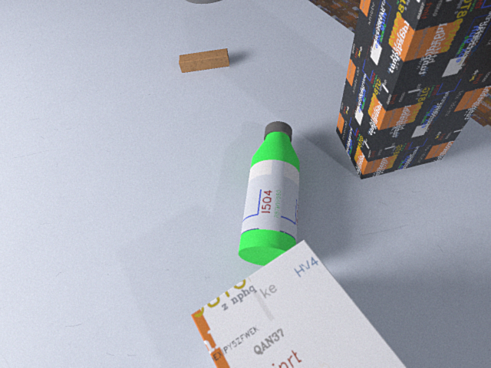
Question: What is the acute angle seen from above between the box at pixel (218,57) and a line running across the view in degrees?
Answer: 4

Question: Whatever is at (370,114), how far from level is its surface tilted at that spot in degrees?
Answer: 90

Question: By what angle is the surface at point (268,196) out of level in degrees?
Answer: 4

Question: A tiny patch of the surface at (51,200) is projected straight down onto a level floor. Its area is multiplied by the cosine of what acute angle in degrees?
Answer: 0

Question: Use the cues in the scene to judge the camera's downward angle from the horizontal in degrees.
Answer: 57

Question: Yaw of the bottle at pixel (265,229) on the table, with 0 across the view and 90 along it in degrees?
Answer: 83

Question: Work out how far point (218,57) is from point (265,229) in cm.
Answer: 28.7

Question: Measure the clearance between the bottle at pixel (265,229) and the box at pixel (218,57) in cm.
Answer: 15.8

